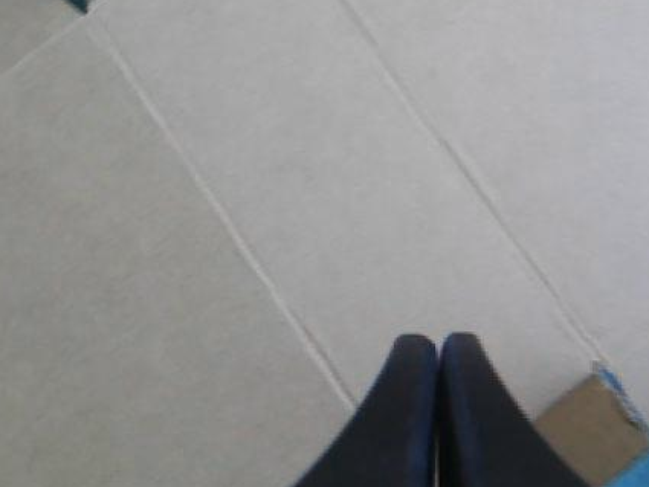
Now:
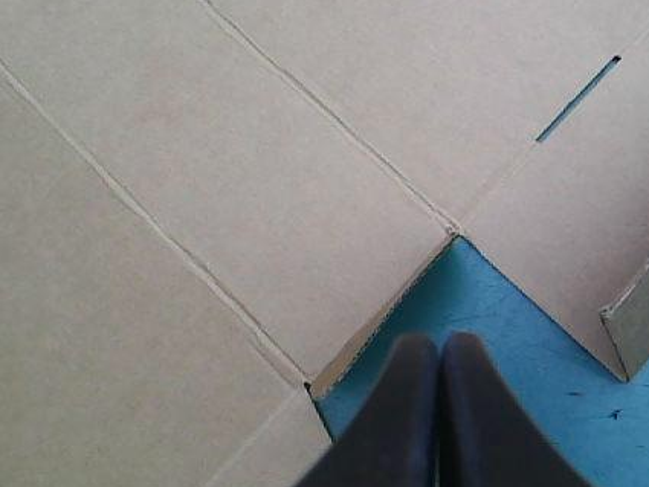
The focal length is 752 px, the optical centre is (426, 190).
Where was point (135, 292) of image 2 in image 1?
[248, 362]
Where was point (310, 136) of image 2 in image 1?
[461, 225]
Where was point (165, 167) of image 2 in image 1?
[298, 228]
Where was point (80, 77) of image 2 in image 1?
[217, 104]
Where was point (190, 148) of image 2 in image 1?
[327, 212]
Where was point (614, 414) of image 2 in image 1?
out of view
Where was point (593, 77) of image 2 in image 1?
out of view
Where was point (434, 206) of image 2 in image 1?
[586, 335]
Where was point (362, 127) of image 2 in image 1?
[521, 226]
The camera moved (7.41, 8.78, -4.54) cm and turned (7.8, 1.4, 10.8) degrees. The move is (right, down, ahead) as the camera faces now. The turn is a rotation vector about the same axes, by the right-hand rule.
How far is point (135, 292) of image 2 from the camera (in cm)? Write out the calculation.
In image 1: (248, 362)
Lens distortion: small
Without the rotation = (248, 362) rotated by (-7.8, -1.4, -10.8) degrees = (267, 509)
Shift in y = 509 - 292 = 217 px
Pixels from centre = 509 - 190 = 319 px
Depth = (focal length × move down - pixels from centre × move ahead) / shift = (752 × 8.78 - 319 × (-4.54)) / 217 = (6602.56 - (-1448.26)) / 217 = 8050.82 / 217 = 37.1 cm
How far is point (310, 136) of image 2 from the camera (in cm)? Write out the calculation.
In image 1: (461, 225)
Lens distortion: small
Without the rotation = (461, 225) rotated by (-7.8, -1.4, -10.8) degrees = (459, 323)
Shift in y = 323 - 136 = 187 px
Pixels from centre = 323 - 190 = 133 px
Depth = (focal length × move down - pixels from centre × move ahead) / shift = (752 × 8.78 - 133 × (-4.54)) / 187 = (6602.56 - (-603.82)) / 187 = 7206.38 / 187 = 38.5 cm
